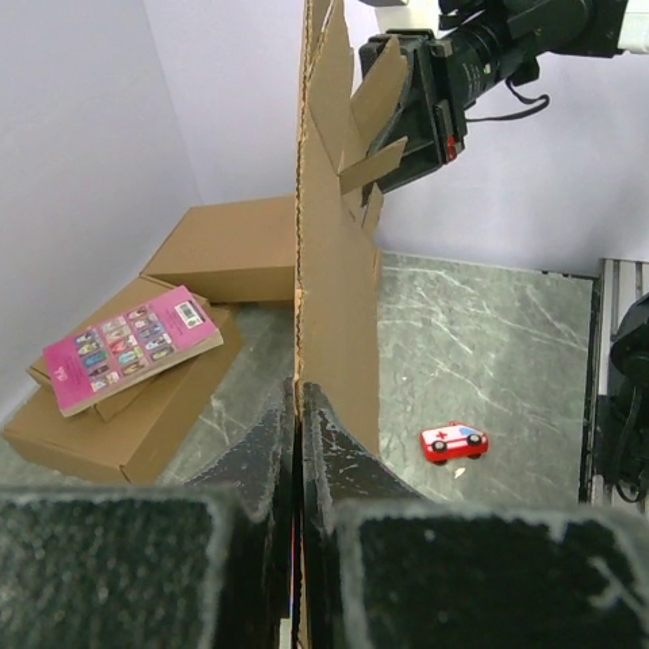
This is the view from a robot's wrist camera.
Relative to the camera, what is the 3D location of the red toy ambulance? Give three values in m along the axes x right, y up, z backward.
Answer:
(0.155, -0.126, -0.582)
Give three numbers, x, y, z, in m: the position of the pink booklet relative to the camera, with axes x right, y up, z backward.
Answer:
(-0.251, -0.043, -0.630)
